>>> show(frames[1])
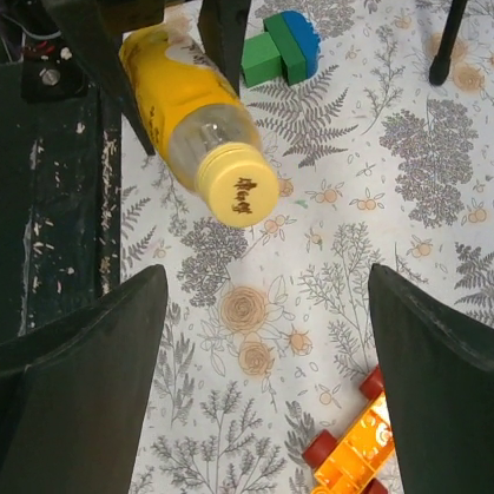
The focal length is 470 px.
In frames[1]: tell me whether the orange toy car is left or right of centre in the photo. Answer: right
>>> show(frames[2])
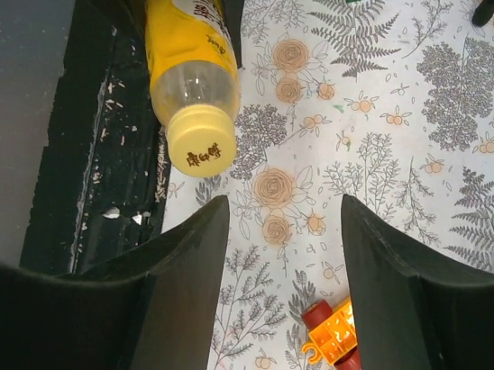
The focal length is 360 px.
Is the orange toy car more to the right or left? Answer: right
